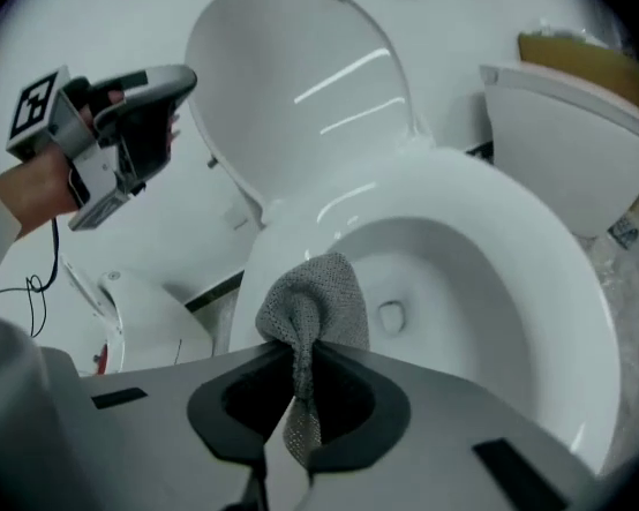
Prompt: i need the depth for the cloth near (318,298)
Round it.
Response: Around 11 centimetres

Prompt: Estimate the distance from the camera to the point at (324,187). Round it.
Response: Around 28 centimetres

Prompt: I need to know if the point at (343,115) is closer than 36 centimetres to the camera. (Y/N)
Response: Y

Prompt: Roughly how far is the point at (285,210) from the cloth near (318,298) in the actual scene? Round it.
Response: Around 22 centimetres

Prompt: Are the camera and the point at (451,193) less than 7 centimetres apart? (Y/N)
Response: N

